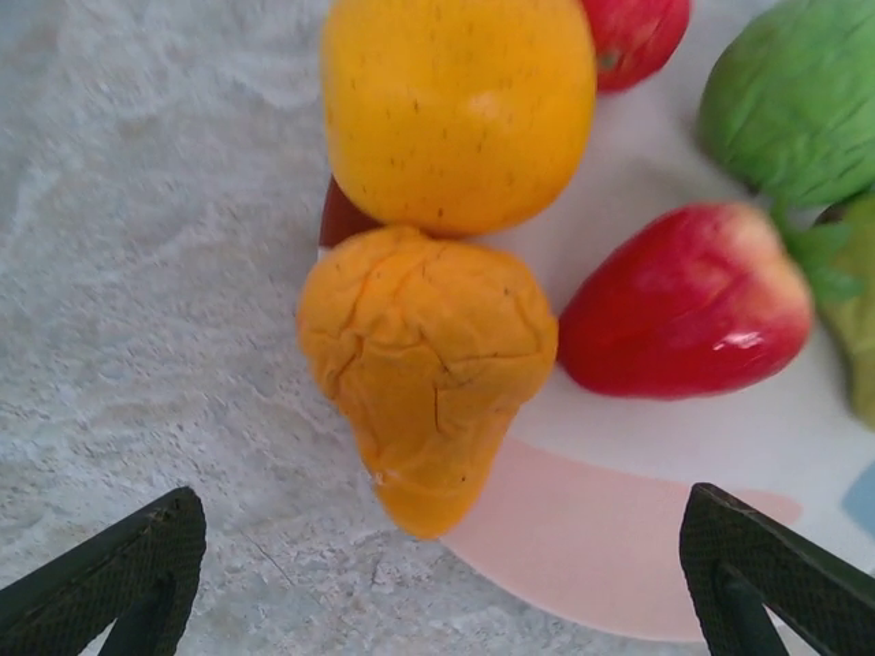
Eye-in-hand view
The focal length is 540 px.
[request] Hey, which is nearer the camera, the wrinkled orange toy fruit located at column 431, row 369 or the green toy fruit located at column 800, row 94?
[reply] The wrinkled orange toy fruit.
[request] Find the true width of the glossy red strawberry-shaped toy fruit located at column 684, row 301. Answer in centimetres.
[reply] 7.0 centimeters.
[request] What's the z-distance of the smooth yellow toy fruit located at column 458, row 110 from the camera in centimetres?
[reply] 12.3 centimeters.
[request] Farther one, the glossy red strawberry-shaped toy fruit located at column 684, row 301 or the round pink-and-white plate?
[reply] The round pink-and-white plate.
